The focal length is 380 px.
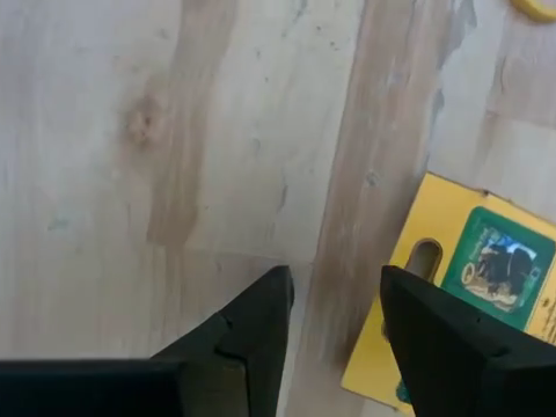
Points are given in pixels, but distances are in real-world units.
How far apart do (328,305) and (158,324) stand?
46 millimetres

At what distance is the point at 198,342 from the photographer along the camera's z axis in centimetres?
6.3

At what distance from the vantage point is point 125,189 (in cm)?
9.3

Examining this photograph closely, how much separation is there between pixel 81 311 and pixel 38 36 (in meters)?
0.065

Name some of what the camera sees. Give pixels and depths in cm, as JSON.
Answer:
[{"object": "flat yellow-and-green packet", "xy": [518, 289], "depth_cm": 10.1}]

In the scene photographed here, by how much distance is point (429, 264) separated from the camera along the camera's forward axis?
104 mm

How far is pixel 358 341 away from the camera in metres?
0.103

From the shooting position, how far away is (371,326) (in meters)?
0.103

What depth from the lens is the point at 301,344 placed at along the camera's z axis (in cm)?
10.6

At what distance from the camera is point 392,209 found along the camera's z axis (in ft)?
0.342

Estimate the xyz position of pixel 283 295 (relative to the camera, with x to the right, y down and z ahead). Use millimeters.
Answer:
(1, 21, 89)

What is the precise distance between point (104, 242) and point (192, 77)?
0.150ft

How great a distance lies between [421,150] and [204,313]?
74mm

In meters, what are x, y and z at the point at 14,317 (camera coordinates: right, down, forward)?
(-0.064, 0.027, 0.094)

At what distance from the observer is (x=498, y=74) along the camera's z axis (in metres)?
0.104
